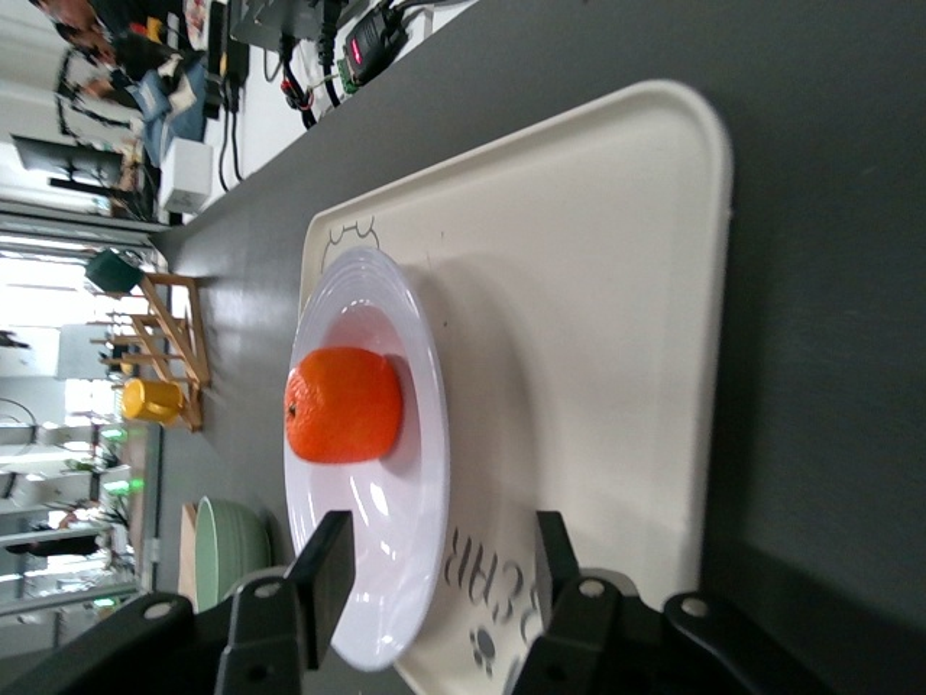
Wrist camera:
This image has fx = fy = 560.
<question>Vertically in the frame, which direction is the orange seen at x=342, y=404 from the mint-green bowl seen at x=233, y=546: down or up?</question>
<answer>up</answer>
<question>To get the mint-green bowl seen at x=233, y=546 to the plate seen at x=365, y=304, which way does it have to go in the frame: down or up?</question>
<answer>up</answer>
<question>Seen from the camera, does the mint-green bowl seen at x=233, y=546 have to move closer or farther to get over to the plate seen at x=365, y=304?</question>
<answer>closer</answer>
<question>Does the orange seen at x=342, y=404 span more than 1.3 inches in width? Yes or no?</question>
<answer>yes</answer>
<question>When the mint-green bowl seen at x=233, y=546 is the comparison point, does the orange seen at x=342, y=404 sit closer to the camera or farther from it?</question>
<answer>closer</answer>
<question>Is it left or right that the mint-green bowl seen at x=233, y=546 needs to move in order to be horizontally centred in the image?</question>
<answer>right</answer>
